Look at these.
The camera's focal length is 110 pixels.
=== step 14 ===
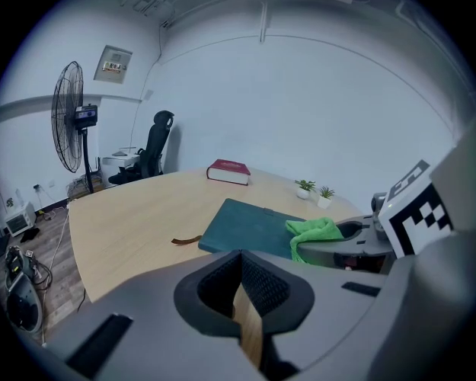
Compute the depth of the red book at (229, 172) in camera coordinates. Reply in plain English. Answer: The camera depth at the red book at (229, 172) is 448 mm.
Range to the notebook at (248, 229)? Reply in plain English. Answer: The distance from the camera to the notebook at (248, 229) is 194 mm.
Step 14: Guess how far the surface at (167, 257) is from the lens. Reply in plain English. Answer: The estimated depth of the surface at (167, 257) from the camera is 129 mm.
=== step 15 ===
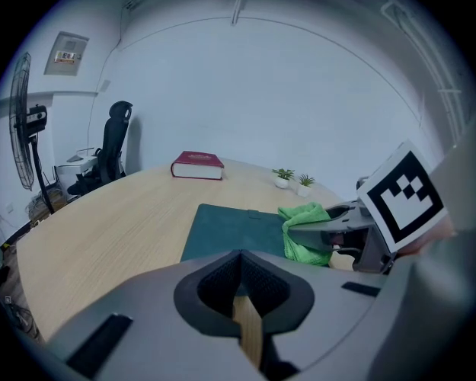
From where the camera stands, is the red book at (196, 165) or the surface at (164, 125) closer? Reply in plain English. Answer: Measured from the camera, the closer of the red book at (196, 165) and the surface at (164, 125) is the red book at (196, 165).
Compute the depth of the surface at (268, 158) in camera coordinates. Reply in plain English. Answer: The photo places the surface at (268, 158) at a depth of 883 mm.
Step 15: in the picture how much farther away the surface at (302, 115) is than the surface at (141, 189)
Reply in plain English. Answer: The range offset of the surface at (302, 115) beyond the surface at (141, 189) is 480 mm.
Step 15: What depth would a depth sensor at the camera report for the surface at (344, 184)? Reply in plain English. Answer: Relative to the camera, the surface at (344, 184) sits at a depth of 853 mm.
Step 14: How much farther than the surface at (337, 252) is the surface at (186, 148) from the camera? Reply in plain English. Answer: Behind the surface at (337, 252), at a greater camera distance, sits the surface at (186, 148), by 1141 mm.
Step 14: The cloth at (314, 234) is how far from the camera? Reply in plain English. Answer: The cloth at (314, 234) sits 137 mm from the camera.
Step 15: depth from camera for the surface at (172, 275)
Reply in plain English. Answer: The photo places the surface at (172, 275) at a depth of 60 mm.
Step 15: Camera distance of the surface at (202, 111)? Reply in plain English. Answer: The camera depth at the surface at (202, 111) is 808 mm.
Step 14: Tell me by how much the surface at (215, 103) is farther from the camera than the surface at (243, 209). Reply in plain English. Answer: From the viewpoint, the surface at (215, 103) is farther than the surface at (243, 209) by approximately 724 mm.
